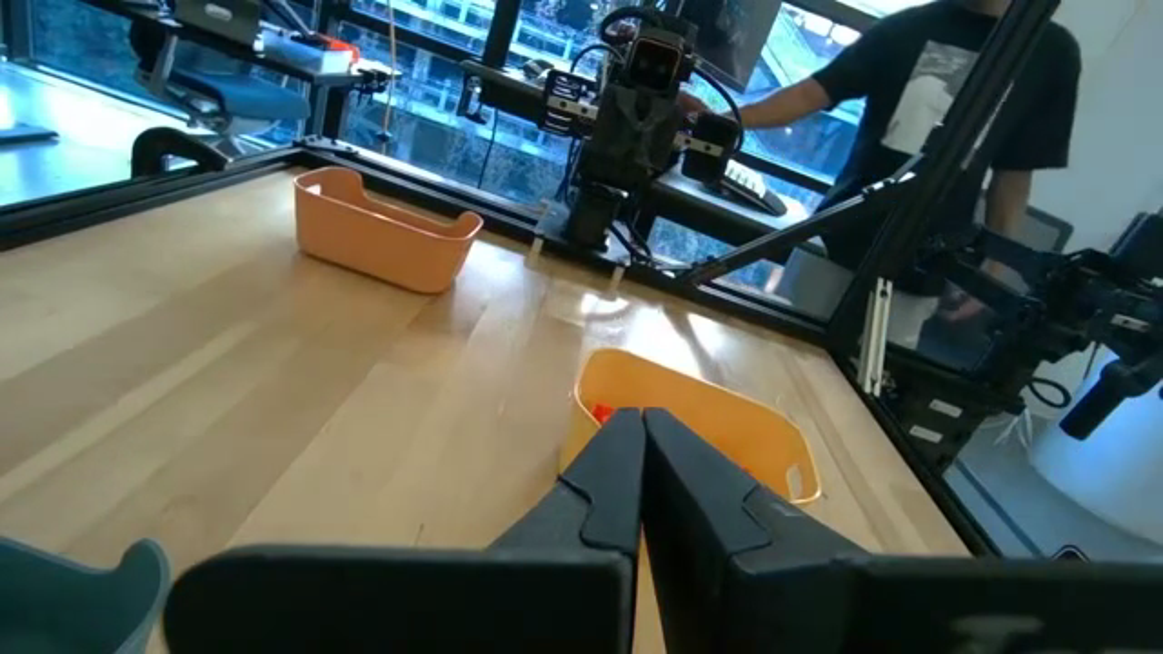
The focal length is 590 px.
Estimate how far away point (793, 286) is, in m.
0.837
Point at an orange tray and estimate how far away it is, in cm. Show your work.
Position in the image: (360, 233)
Opposite edges: (297, 201), (464, 259)
Size in the image = sqrt((464 - 297)^2 + (259 - 201)^2) = 177 px
True size: about 14.5 cm
Depth = focal length * true size / size in the image = 590 * 14.5 / 177 = 48.3 cm
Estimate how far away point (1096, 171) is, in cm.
268.9
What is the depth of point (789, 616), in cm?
4.4
